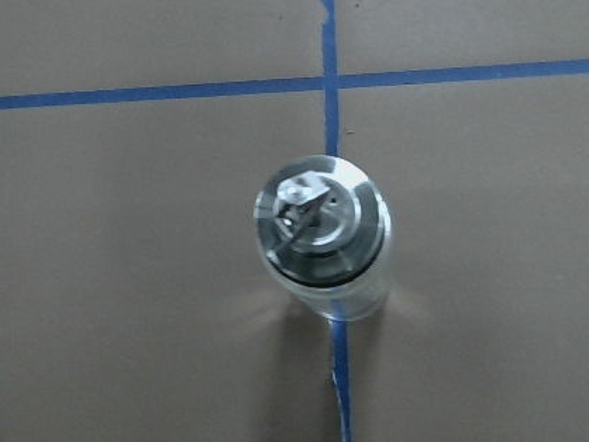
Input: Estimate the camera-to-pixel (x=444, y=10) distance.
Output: It's about 448 millimetres away.
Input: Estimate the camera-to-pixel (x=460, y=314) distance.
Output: It's about 405 millimetres away.
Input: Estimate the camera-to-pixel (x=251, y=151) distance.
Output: It's about 441 millimetres away.
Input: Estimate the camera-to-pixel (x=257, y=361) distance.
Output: It's about 412 millimetres away.
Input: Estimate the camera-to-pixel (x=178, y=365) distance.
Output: It's about 416 millimetres away.
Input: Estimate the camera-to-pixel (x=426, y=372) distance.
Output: It's about 401 millimetres away.
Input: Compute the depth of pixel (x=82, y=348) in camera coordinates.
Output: 425 millimetres from the camera.
